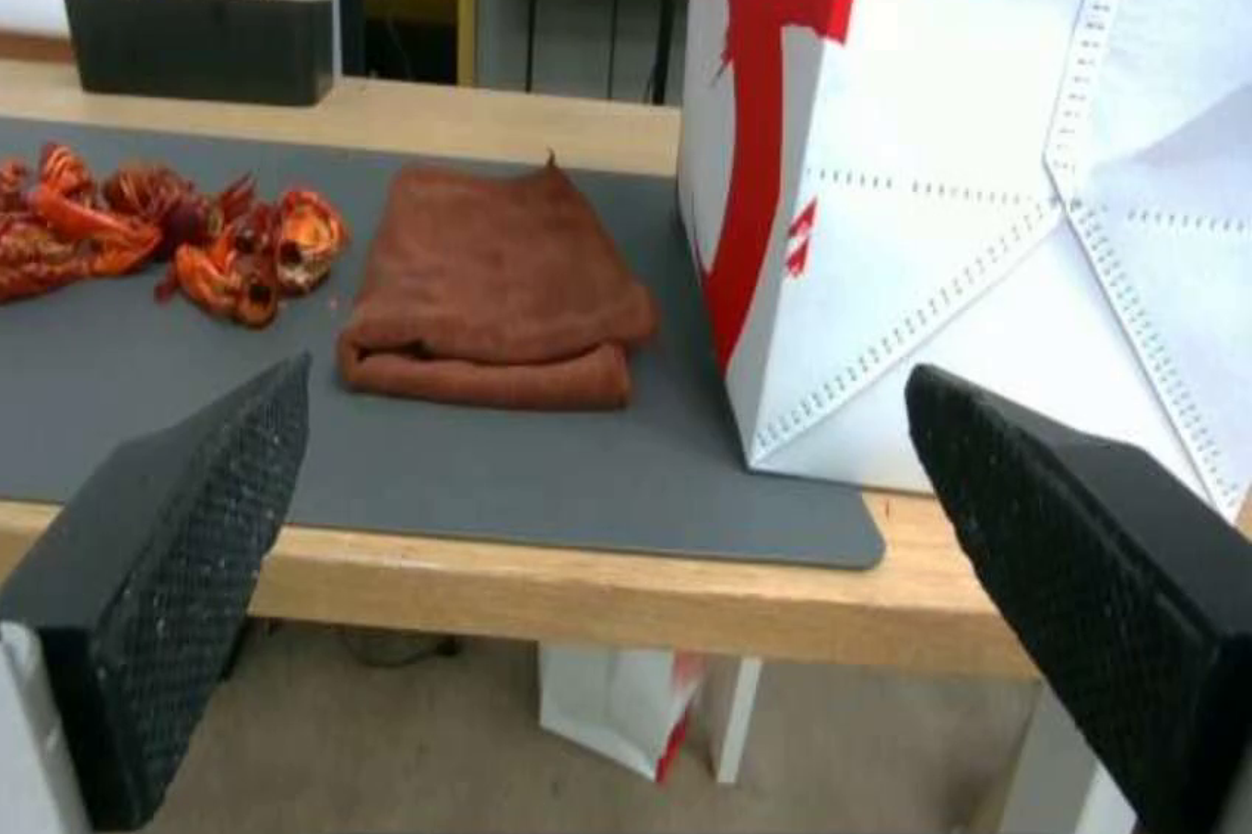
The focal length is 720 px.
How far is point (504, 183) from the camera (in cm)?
49.9
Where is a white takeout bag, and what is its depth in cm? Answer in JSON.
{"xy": [985, 138], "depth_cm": 25.1}
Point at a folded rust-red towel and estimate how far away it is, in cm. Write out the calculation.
Position in the image: (501, 287)
Endpoints: (365, 266), (650, 292)
Size in the image = sqrt((650 - 365)^2 + (292 - 266)^2) = 286 px
True size ≈ 15.5 cm
Distance from the camera = focal length * true size / size in the image = 720 * 15.5 / 286 = 39.0 cm
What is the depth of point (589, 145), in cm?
70.3
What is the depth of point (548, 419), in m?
0.318
